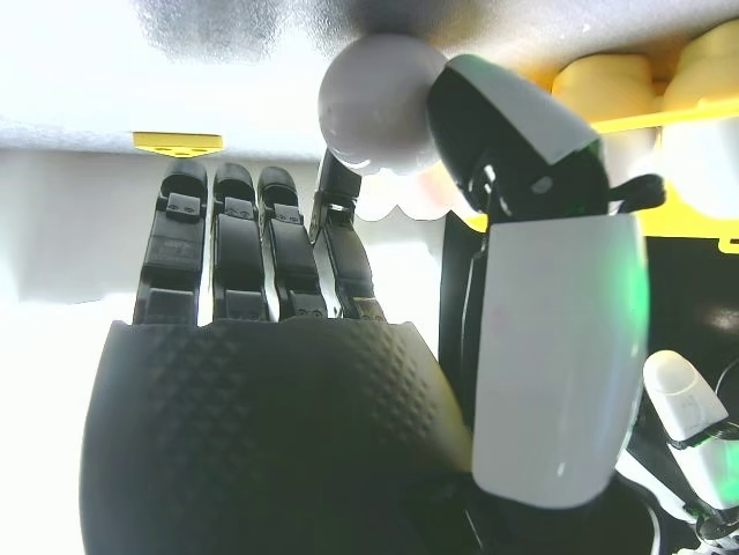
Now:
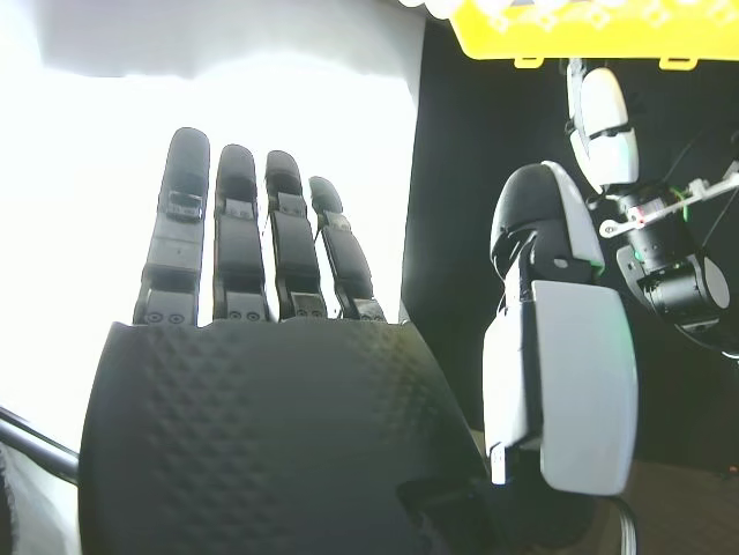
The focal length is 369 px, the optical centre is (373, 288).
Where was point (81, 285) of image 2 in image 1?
[57, 490]
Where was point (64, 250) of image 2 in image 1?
[41, 457]
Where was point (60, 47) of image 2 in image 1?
[43, 276]
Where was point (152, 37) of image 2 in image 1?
[141, 245]
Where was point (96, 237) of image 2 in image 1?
[75, 442]
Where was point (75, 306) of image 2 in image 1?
[50, 513]
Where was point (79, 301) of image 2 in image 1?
[54, 507]
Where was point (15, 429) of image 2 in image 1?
out of view
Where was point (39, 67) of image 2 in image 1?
[22, 297]
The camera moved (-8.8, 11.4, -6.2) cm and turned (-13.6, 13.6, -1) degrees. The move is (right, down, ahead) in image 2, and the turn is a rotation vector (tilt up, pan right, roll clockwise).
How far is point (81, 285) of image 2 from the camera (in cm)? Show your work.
In image 1: (57, 490)
Lens distortion: too large to triangulate
Depth ≈ 34.4 cm
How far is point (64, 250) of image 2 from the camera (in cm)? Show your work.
In image 1: (41, 457)
Lens distortion: too large to triangulate
Depth ≈ 32.6 cm
